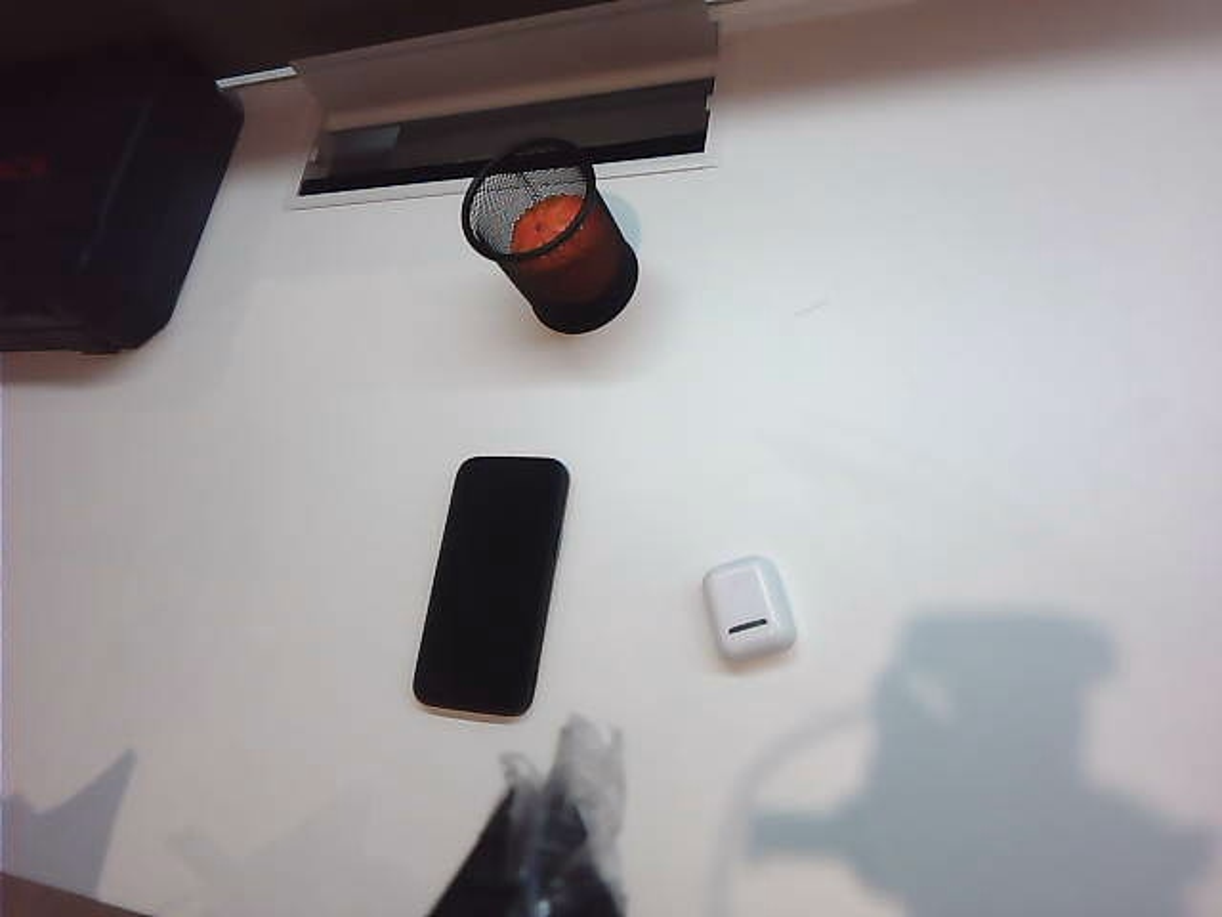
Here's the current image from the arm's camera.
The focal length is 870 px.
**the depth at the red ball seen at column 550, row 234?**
It's roughly 55.7 centimetres from the lens.

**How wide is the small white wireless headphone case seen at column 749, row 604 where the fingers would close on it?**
4.3 centimetres or so.

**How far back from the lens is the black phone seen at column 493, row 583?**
Roughly 55.0 centimetres from the viewpoint.

